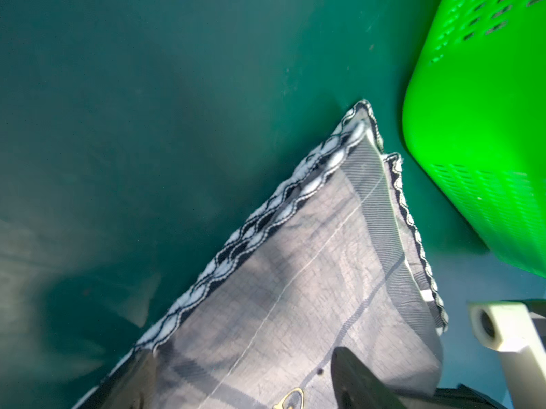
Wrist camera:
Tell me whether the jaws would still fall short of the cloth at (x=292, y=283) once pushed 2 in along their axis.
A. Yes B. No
B
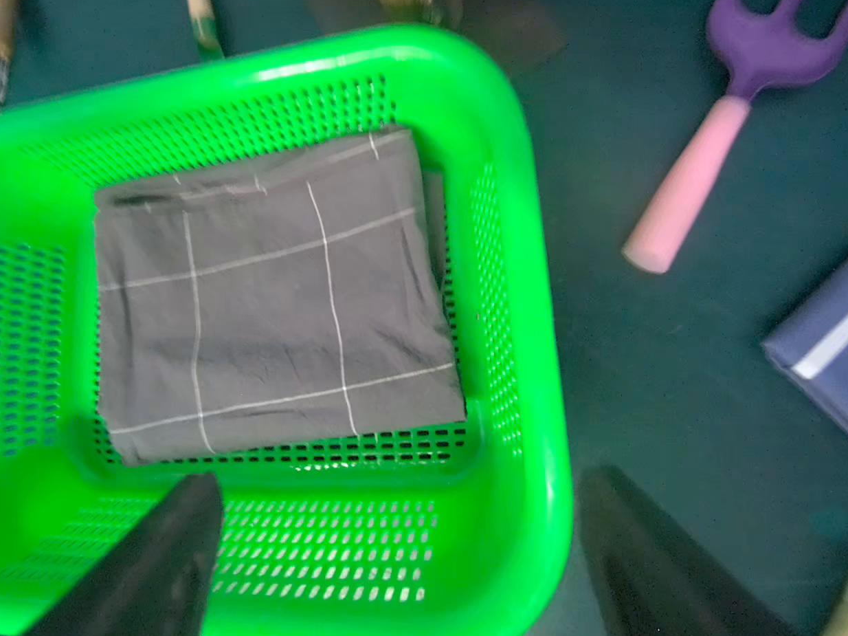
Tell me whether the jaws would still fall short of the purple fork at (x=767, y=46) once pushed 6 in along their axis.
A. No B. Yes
B
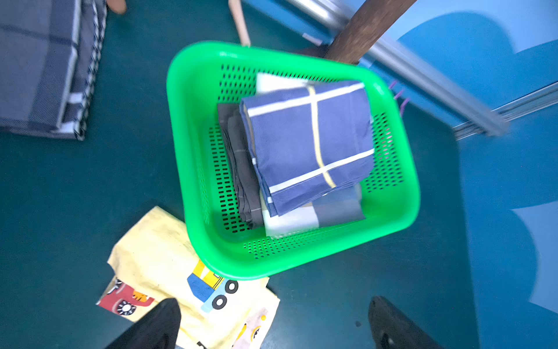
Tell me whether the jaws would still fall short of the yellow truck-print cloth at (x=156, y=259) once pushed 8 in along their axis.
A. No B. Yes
A
